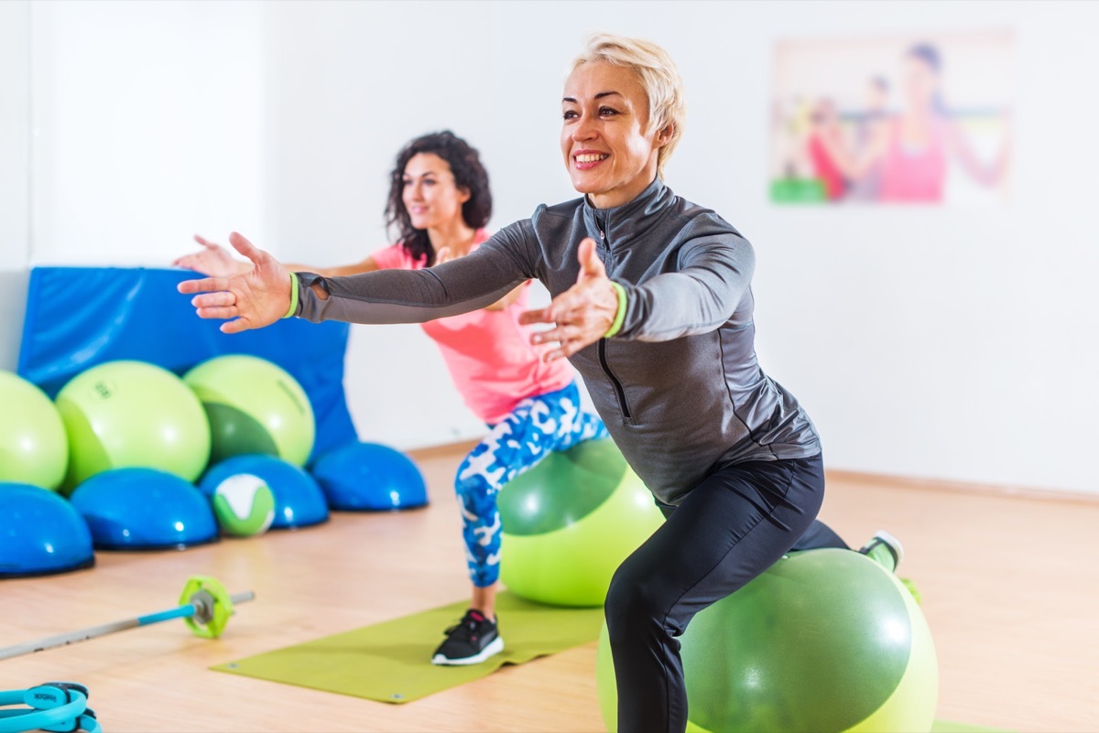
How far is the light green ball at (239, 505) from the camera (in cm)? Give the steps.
Edge pixels: (243, 473), (243, 537)
True span ≈ 24.4 cm
Span in pixels = 537 − 473 = 64 px
Focal length ≈ 1310 px
Depth = focal length × true span ÷ span in pixels = 1310 × 24.4 ÷ 64 = 499.4 cm
